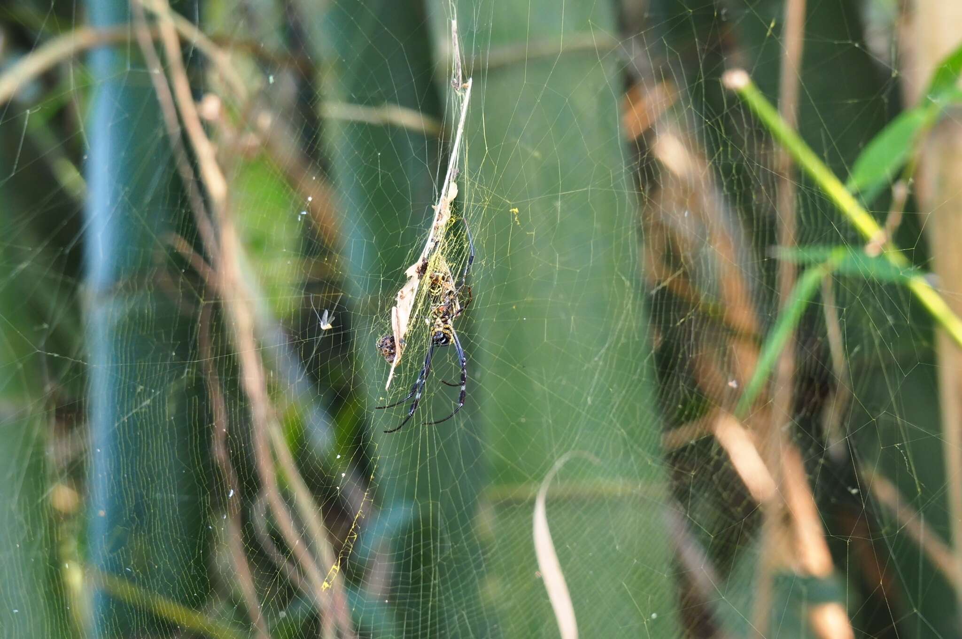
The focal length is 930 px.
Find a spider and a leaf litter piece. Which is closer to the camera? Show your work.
Spider: at (439, 332), depth ≈ 40.5 cm
Leaf litter piece: at (435, 231), depth ≈ 34.0 cm
Depths: 34.0 < 40.5
Answer: leaf litter piece
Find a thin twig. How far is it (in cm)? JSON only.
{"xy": [839, 373], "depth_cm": 38.4}
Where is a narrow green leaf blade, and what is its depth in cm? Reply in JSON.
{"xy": [849, 262], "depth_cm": 34.0}
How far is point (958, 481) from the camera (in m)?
0.34
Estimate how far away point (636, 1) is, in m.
0.43
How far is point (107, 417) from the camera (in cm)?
36.2
